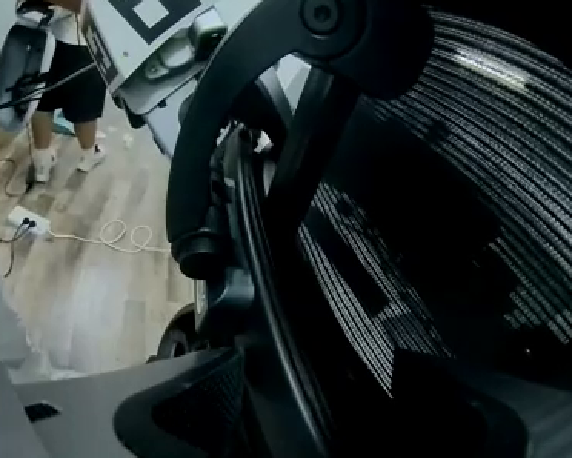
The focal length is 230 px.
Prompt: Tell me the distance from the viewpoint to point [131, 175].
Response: I'd estimate 1543 mm.

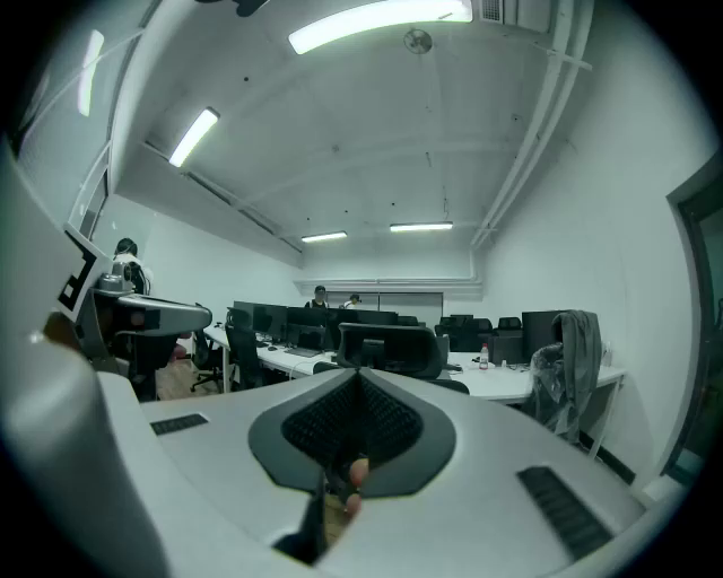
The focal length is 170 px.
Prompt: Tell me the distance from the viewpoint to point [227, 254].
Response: I'd estimate 3330 mm.

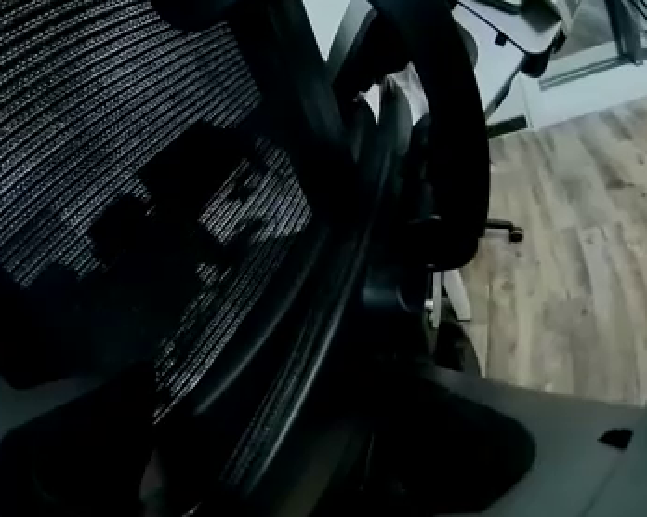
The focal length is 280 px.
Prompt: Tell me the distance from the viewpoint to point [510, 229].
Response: I'd estimate 1249 mm.

